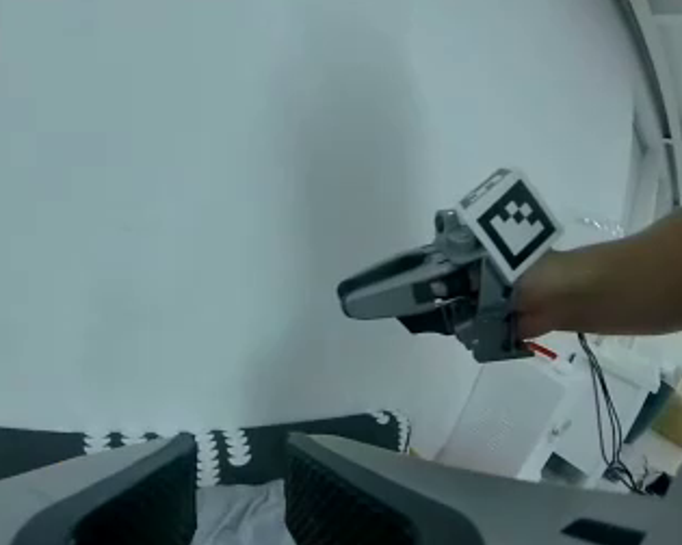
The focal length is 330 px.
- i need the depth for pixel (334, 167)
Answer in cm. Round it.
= 58
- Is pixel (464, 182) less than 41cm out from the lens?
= No.
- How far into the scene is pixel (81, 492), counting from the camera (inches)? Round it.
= 2
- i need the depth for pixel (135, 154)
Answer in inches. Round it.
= 15
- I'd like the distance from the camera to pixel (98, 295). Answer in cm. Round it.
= 39
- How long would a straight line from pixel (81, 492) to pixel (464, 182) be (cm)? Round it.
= 87
